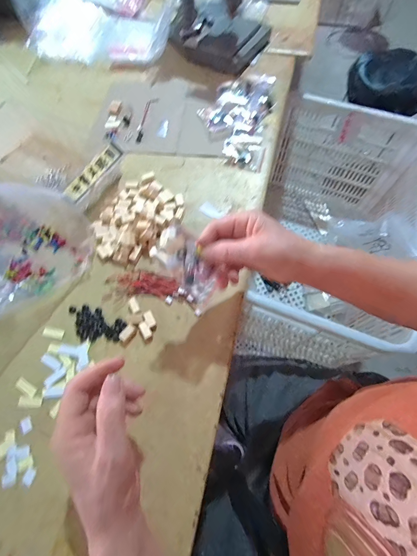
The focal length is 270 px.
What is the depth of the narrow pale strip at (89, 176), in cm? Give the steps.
Edges: (68, 197), (118, 147)
True size ≈ 10.4 cm
Apparent size = sqrt((118 - 68)^2 + (197 - 147)^2) = 71 px
Depth = focal length * true size / apparent size = 270 * 10.4 / 71 = 39.5 cm
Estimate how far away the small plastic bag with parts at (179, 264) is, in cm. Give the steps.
Edges: (160, 234), (213, 291)
True size ≈ 8.3 cm
Apparent size = sqrt((213 - 160)^2 + (291 - 234)^2) = 78 px
Depth = focal length * true size / apparent size = 270 * 8.3 / 78 = 28.7 cm
